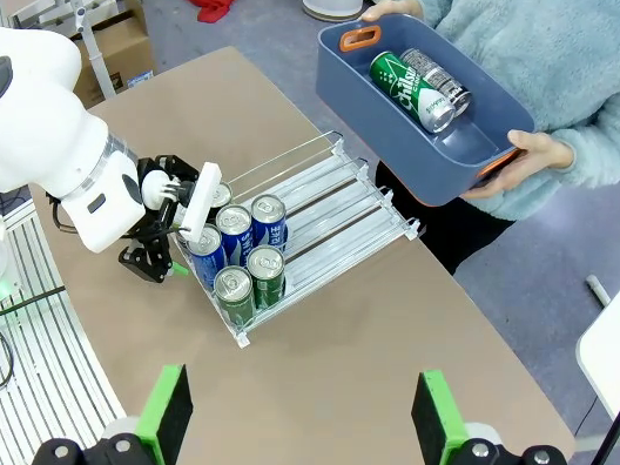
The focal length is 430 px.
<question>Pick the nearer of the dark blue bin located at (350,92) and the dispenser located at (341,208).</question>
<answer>The dark blue bin.</answer>
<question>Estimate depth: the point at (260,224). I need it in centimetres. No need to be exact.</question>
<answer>About 61 centimetres.</answer>
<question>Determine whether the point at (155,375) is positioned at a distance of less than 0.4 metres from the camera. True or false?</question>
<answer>False.</answer>
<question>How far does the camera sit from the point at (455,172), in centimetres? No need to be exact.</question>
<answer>About 47 centimetres.</answer>
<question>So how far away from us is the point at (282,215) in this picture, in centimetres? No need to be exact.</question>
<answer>About 61 centimetres.</answer>
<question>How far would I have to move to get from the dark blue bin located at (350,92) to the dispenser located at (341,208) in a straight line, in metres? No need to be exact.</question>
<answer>About 0.27 metres.</answer>
